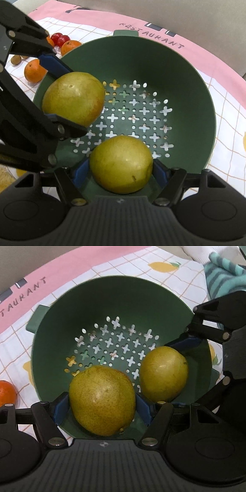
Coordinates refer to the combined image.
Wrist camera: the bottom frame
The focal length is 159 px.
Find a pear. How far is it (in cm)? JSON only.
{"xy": [101, 400], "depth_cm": 11.7}
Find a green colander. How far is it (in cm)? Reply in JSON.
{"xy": [60, 326], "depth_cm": 18.5}
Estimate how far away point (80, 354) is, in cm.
23.1
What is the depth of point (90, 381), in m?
0.126
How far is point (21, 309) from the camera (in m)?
0.267
